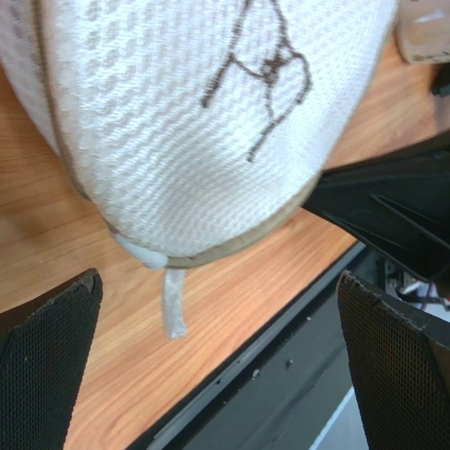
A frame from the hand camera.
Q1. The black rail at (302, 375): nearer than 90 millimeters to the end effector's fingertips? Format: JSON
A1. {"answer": false}

